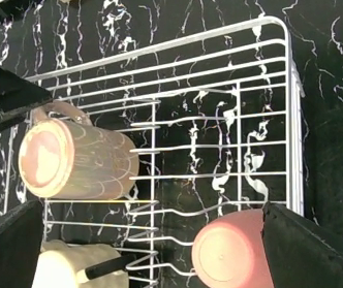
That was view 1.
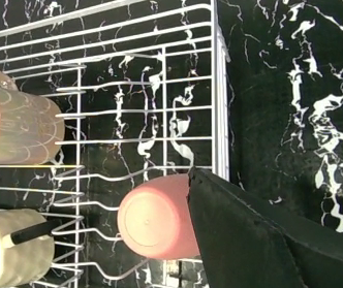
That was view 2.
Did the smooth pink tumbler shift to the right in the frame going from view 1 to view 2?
no
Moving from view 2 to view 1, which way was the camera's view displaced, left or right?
left
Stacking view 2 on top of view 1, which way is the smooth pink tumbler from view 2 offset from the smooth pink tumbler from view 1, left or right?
left
